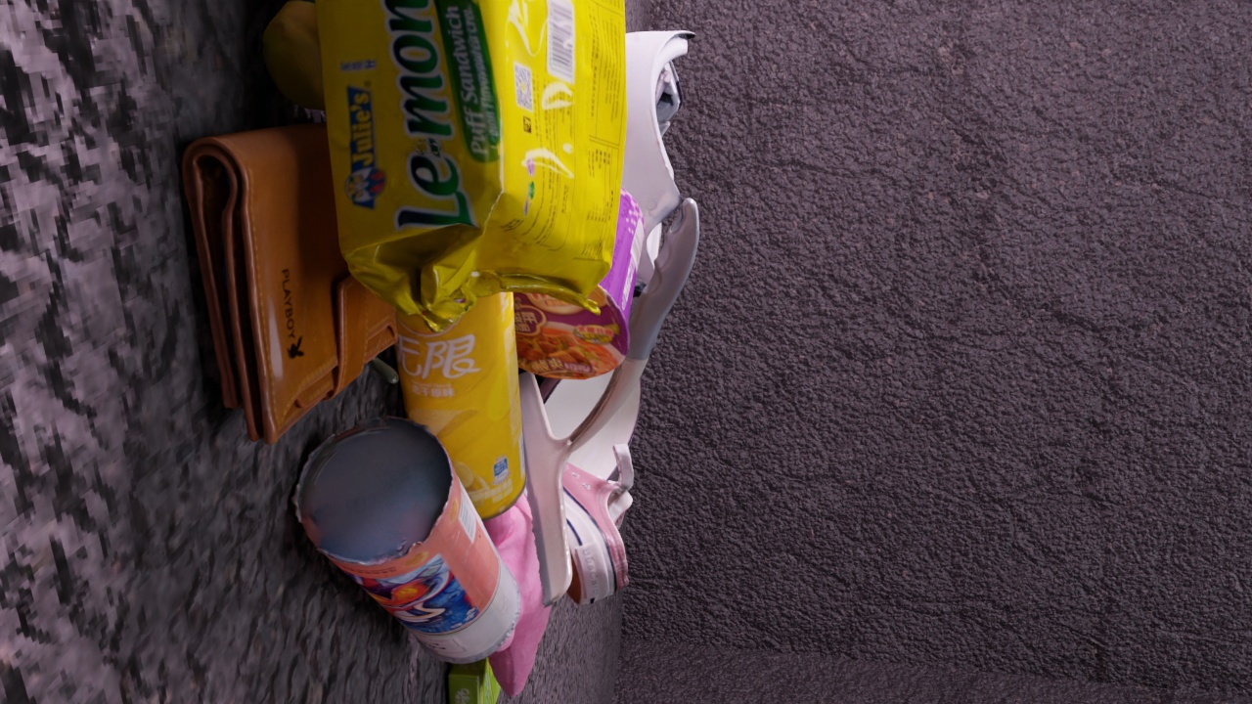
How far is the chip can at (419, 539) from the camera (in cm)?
47.7
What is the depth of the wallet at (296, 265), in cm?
35.9
